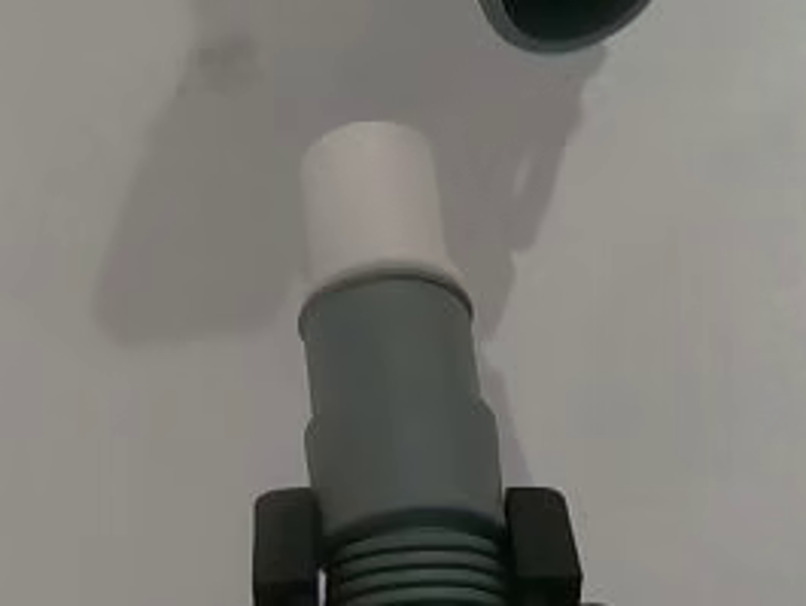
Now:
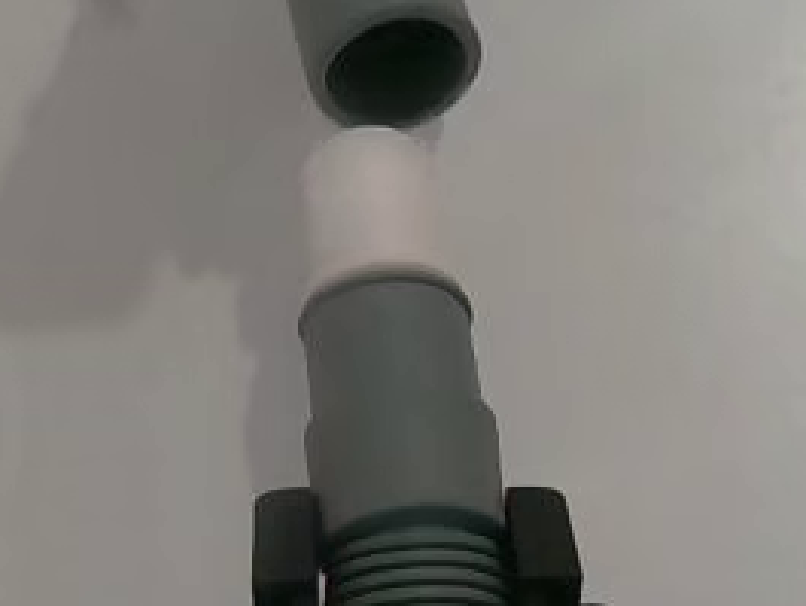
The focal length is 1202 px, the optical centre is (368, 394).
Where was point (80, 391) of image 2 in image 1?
[198, 470]
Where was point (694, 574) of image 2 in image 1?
out of view
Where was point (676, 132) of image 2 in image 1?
out of view
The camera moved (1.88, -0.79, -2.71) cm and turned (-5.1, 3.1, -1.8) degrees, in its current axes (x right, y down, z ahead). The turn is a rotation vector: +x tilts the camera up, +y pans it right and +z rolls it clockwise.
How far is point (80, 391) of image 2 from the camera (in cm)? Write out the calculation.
Match in image 1: (198, 470)
Lens distortion: small
Without the rotation = (198, 470) rotated by (5.1, -3.1, 1.8) degrees = (131, 357)
Parallax in x = 131 − 80 = 51 px
Pixels from centre = 131 − 368 = -237 px
Depth = (focal length × move right − pixels from centre × move ahead) ÷ parallax = (1202 × 1.88 − (-237) × (-2.71)) ÷ 51 = (2259.76 − 642.27) ÷ 51 = 1617.49 ÷ 51 = 31.7 cm
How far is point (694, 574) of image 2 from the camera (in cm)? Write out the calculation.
Match in image 1: out of view, so can't triangulate
Depth ≈ 25.9 cm
